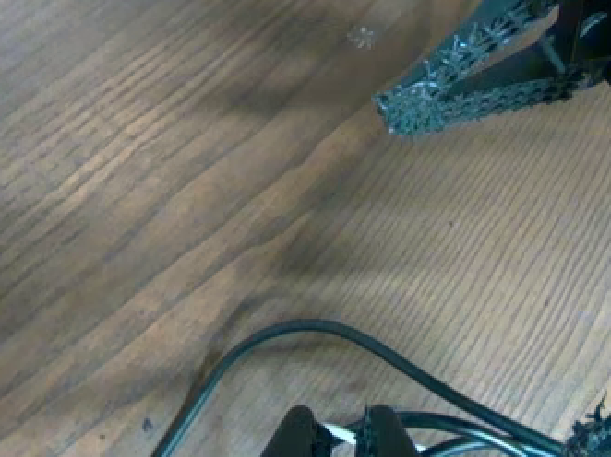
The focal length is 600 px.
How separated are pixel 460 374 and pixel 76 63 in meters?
0.229

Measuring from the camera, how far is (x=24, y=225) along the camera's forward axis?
253 mm

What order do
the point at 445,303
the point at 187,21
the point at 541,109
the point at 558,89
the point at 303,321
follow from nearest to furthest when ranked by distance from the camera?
the point at 558,89 < the point at 303,321 < the point at 445,303 < the point at 187,21 < the point at 541,109

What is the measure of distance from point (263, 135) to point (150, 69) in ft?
0.204

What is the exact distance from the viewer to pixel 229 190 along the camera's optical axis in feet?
0.918

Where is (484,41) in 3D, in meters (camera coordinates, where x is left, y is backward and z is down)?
(-0.046, -0.151, -0.048)

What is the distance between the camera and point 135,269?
25.6 cm

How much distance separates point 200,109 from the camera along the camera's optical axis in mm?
292

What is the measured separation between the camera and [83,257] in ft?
0.832

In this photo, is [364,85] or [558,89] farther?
[364,85]

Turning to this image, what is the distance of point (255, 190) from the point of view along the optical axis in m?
0.283

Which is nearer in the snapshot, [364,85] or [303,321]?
[303,321]

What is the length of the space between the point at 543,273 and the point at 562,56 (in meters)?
0.159

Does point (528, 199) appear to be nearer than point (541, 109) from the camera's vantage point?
Yes

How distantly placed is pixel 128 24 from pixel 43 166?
0.281ft

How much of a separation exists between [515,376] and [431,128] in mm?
162

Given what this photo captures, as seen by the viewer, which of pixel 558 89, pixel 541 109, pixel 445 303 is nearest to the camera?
pixel 558 89

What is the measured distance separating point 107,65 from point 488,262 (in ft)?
0.684

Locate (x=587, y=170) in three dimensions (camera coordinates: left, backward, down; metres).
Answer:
(-0.165, -0.338, -0.034)

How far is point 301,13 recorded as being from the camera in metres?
0.329

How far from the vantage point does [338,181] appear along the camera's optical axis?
296 mm

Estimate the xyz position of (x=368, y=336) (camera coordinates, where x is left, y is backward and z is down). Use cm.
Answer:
(-2.8, -26.6, 4.8)

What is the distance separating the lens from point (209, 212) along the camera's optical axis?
0.274 meters
